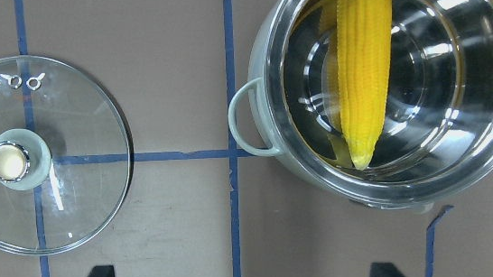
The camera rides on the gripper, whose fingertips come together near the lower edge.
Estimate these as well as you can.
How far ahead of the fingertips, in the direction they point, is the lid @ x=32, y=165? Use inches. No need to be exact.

Roughly 11 inches ahead of the tips.

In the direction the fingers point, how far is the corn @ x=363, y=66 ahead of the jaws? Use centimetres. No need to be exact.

Estimated 27 centimetres.

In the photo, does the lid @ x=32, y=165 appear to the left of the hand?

Yes

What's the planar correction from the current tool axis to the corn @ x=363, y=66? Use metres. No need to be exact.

It's 0.13 metres right and 0.09 metres up in the gripper's frame.

